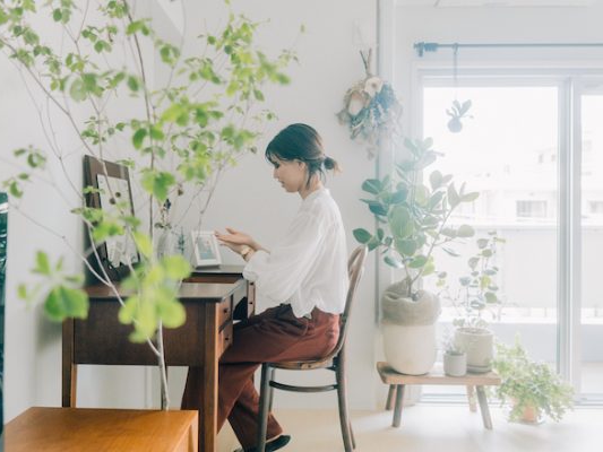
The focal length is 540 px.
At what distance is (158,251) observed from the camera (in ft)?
7.54

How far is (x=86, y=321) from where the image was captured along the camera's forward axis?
1689 mm

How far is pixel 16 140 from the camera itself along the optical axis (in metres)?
1.52

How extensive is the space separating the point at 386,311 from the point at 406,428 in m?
0.59

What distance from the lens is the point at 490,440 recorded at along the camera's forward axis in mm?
2543

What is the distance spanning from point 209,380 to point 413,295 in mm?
1385

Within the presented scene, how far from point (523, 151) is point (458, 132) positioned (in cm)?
42

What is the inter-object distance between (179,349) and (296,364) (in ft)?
1.89

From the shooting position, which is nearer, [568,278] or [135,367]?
[135,367]

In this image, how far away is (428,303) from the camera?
268 centimetres

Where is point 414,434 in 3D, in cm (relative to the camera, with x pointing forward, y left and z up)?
(262, -55, -102)

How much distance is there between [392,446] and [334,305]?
2.78ft

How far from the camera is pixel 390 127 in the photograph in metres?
2.87

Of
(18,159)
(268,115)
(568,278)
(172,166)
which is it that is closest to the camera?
(18,159)

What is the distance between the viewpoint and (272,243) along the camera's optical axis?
2.97 m

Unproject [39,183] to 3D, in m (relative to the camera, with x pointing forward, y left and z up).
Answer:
(1.65, 0.80, 0.13)

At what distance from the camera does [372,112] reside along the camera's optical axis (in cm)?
282

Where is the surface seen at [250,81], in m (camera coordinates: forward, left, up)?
(1.26, 0.12, 0.34)

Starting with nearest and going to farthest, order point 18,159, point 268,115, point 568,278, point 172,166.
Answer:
point 18,159 → point 268,115 → point 172,166 → point 568,278

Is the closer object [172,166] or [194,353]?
[194,353]

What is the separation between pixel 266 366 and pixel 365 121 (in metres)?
1.41

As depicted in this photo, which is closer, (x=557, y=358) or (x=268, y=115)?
(x=268, y=115)

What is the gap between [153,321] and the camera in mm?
528
